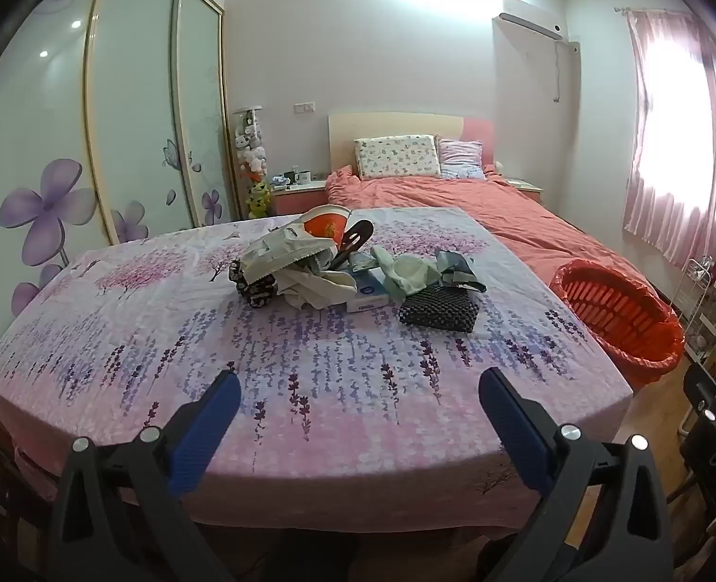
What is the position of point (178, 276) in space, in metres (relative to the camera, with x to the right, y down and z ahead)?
(-0.312, -0.026, 0.434)

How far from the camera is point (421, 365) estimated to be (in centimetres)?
26.5

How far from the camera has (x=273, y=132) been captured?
212.9cm

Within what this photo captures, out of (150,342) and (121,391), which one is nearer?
(121,391)

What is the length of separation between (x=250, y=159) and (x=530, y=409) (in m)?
2.451

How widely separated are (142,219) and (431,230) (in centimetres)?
131.2

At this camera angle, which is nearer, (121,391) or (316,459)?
(316,459)

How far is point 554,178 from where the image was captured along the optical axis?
99.82 inches

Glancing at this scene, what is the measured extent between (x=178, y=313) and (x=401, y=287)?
30.1 centimetres

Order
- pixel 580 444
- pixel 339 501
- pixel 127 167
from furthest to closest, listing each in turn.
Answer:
pixel 127 167 > pixel 339 501 > pixel 580 444

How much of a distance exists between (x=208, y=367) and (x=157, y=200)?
1.416 meters

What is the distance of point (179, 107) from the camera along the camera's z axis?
122.5 cm

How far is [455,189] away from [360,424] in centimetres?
198.2

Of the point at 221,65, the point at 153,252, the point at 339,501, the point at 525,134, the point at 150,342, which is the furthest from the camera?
the point at 525,134

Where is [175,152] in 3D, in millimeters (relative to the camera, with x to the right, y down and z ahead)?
(-1087, -825, 1327)

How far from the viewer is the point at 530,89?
199.4 centimetres

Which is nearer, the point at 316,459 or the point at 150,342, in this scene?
the point at 316,459

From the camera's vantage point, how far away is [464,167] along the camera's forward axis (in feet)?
7.094

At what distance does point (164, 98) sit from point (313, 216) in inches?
62.29

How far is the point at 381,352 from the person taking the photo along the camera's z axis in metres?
0.282

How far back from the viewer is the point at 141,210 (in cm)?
106.0

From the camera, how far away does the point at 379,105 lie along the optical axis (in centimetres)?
209.2

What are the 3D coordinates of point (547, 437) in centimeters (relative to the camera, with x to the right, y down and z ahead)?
(5.4, 4.2, 6.1)
